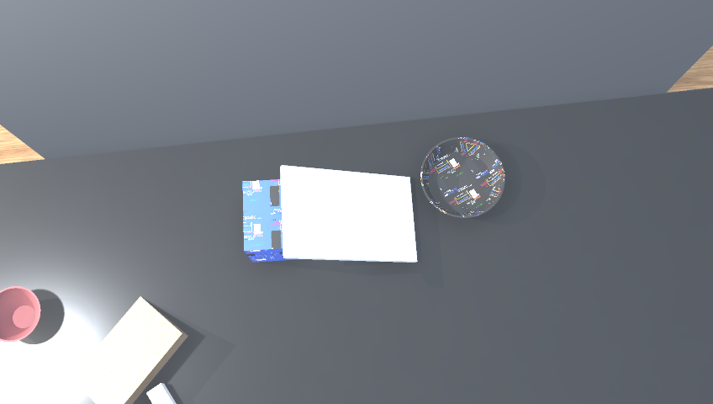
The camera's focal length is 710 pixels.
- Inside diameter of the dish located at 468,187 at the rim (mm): 124
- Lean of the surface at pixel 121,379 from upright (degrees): 68
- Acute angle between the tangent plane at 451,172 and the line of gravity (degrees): 90
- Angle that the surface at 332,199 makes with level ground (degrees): 26
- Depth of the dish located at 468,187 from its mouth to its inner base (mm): 26
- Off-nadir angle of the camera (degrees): 16
